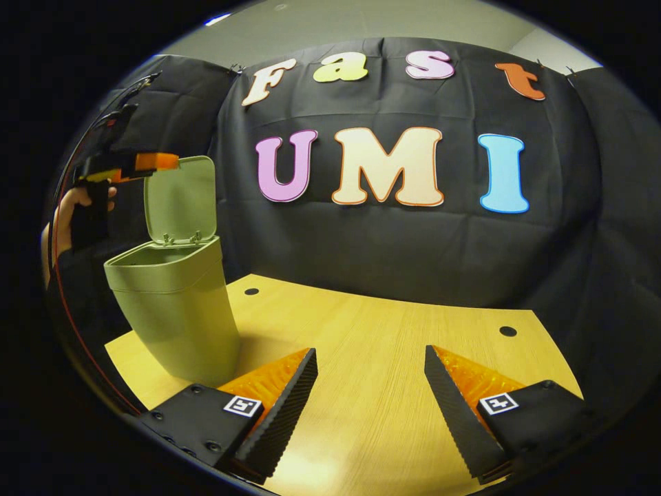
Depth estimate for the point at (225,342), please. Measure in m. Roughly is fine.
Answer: 0.36 m
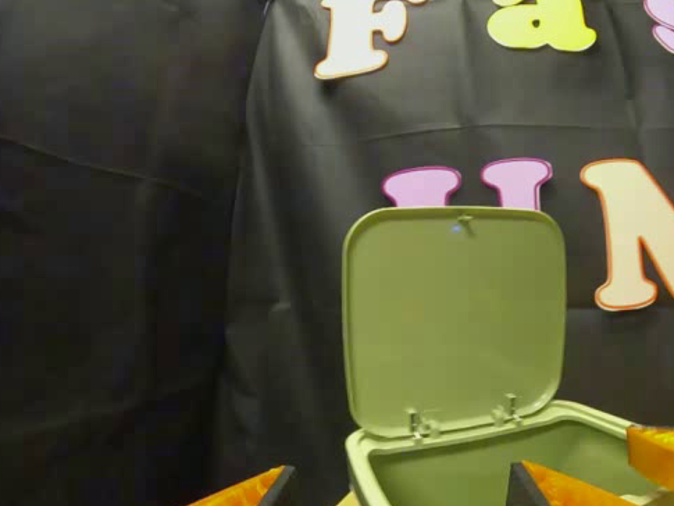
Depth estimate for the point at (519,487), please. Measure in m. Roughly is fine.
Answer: 0.12 m
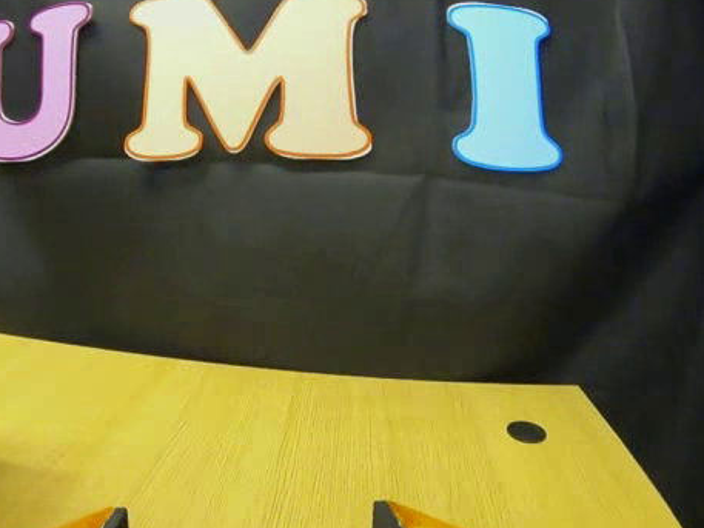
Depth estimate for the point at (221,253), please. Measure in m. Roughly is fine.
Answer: 0.69 m
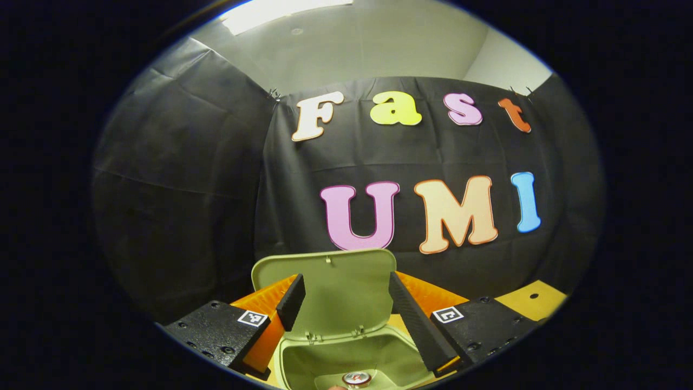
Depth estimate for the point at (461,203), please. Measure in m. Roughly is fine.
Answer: 0.54 m
